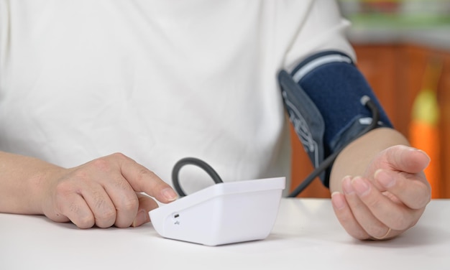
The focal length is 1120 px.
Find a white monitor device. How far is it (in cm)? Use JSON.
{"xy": [223, 213], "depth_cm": 114.9}
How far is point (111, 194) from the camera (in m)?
1.25
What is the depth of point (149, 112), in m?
1.64
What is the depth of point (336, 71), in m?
1.67
